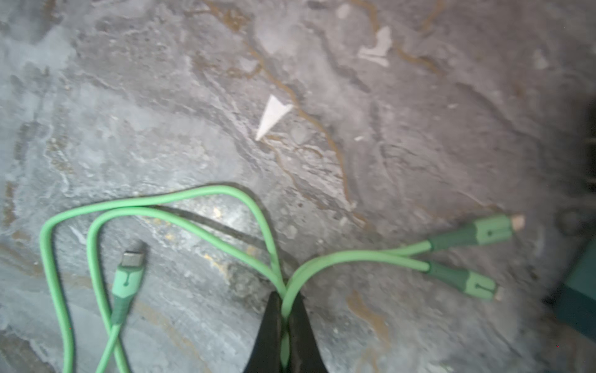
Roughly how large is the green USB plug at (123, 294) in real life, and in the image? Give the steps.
True size ≈ 4.0 cm
Edges: (116, 324), (134, 252)
Apparent size = √((134 − 116)² + (324 − 252)²) = 74 px
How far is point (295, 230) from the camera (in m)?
0.098
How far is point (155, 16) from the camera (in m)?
0.088
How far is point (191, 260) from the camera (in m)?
0.104
